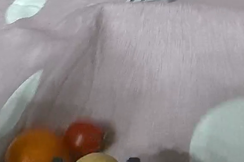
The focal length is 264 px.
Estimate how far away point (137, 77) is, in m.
0.21
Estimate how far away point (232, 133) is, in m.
0.16
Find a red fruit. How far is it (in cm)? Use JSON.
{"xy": [82, 138], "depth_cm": 18.2}
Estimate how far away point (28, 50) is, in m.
0.29
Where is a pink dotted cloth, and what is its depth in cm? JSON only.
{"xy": [225, 43], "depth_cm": 18.0}
